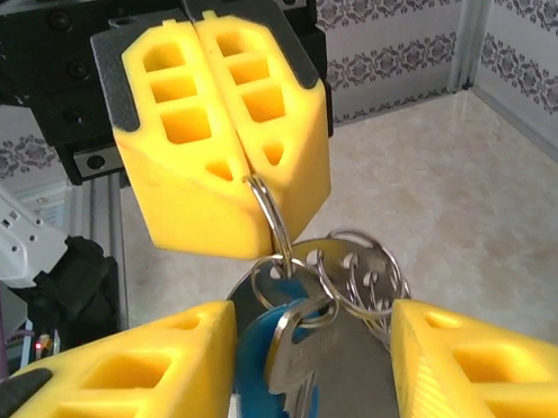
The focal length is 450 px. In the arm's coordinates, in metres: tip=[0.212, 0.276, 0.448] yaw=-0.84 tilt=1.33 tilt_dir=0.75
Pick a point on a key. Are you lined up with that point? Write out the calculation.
Key: at (300, 352)
Going straight down, the gripper lands at: (314, 325)
Offset right in the picture ≈ -0.003 m
Offset up in the picture ≈ -0.002 m
Picture right, in the arm's axes = (cos(yaw), sin(yaw)) = (cos(-0.84), sin(-0.84)) = (0.667, -0.745)
Picture up, in the arm's axes = (-sin(yaw), cos(yaw)) = (0.745, 0.667)
Move = offset right × picture right + offset up × picture up = -0.003 × (0.667, -0.745) + (-0.002) × (0.745, 0.667) = (-0.003, 0.001) m
Target = tip + move = (0.212, 0.276) + (-0.003, 0.001) = (0.209, 0.277) m
Distance to move = √((-0.003)² + 0.001²) = 0.003 m
Lined up (within 0.02 m)? 0.003 < 0.02, so yes
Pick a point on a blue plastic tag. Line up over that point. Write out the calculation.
Blue plastic tag: at (255, 361)
Going straight down, the gripper lands at: (314, 325)
Offset right in the picture ≈ -0.012 m
Offset up in the picture ≈ -0.005 m
Picture right, in the arm's axes = (cos(yaw), sin(yaw)) = (cos(-0.84), sin(-0.84)) = (0.667, -0.745)
Picture up, in the arm's axes = (-sin(yaw), cos(yaw)) = (0.745, 0.667)
Move = offset right × picture right + offset up × picture up = -0.012 × (0.667, -0.745) + (-0.005) × (0.745, 0.667) = (-0.012, 0.006) m
Target = tip + move = (0.212, 0.276) + (-0.012, 0.006) = (0.200, 0.282) m
Distance to move = √((-0.012)² + 0.006²) = 0.013 m
Already lined up (within 0.02 m)? 0.013 < 0.02, so yes
